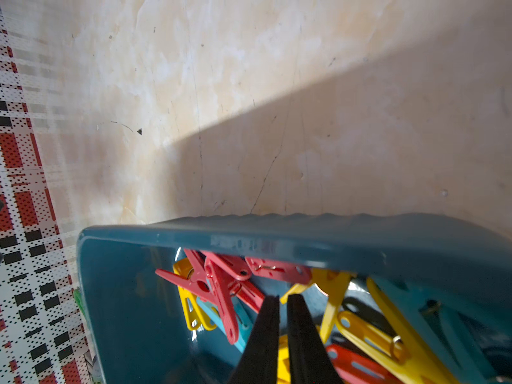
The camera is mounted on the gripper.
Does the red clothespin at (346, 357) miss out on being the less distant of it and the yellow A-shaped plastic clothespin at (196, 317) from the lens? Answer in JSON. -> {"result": "no"}
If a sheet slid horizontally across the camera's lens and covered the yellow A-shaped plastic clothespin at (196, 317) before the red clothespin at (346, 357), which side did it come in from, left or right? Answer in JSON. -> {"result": "left"}
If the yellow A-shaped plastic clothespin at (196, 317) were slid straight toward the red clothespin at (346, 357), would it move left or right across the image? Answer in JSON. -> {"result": "right"}
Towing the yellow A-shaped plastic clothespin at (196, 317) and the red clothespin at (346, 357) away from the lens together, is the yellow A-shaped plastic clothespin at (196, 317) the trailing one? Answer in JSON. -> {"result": "no"}
